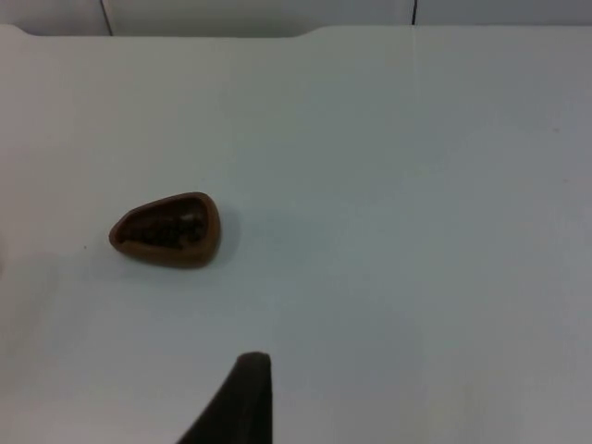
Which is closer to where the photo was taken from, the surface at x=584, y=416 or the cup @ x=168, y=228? the surface at x=584, y=416
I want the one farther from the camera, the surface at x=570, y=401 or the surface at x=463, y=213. the surface at x=463, y=213
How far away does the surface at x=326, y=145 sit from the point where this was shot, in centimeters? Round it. 58 centimeters
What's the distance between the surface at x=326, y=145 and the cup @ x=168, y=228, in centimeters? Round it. 18 centimeters
